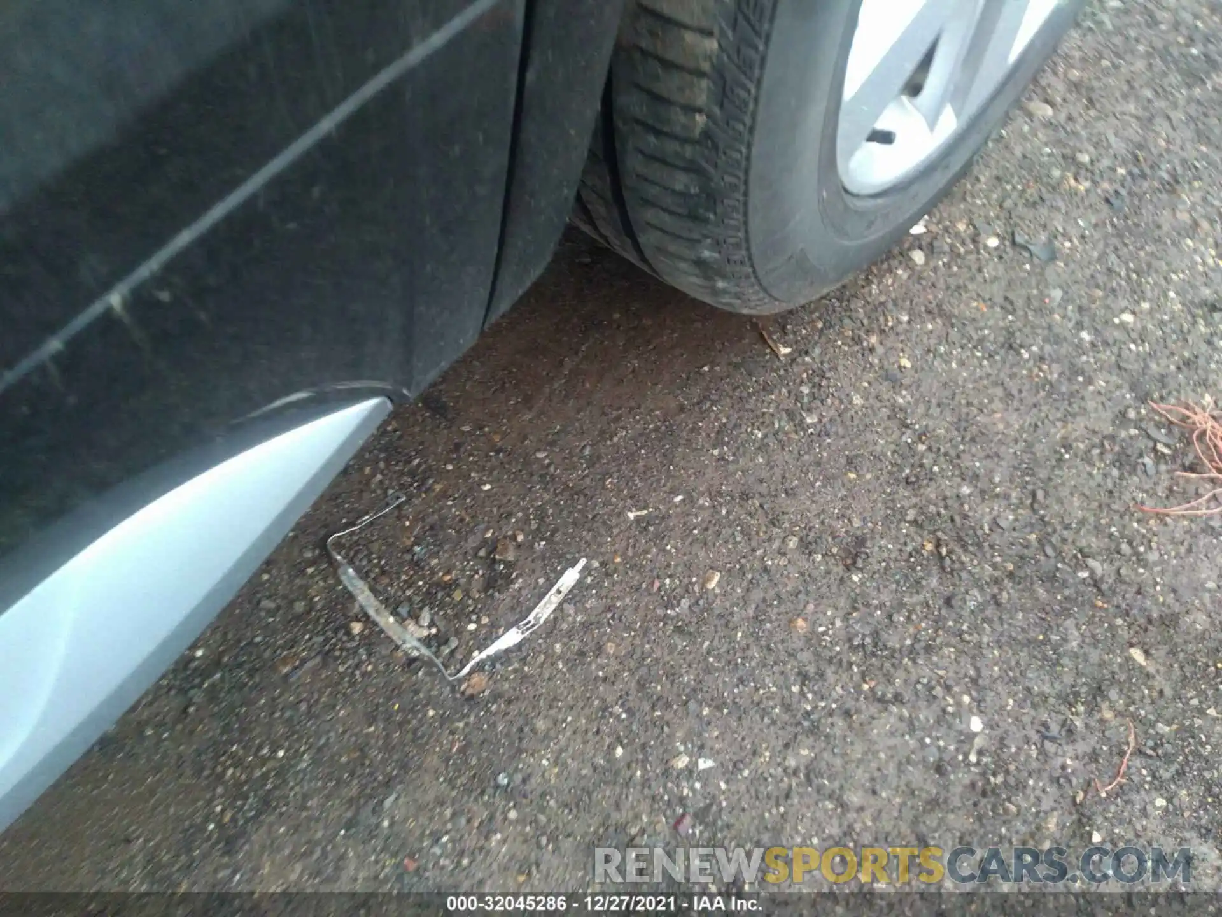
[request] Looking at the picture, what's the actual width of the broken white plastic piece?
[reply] Looks like 14.6 centimeters.
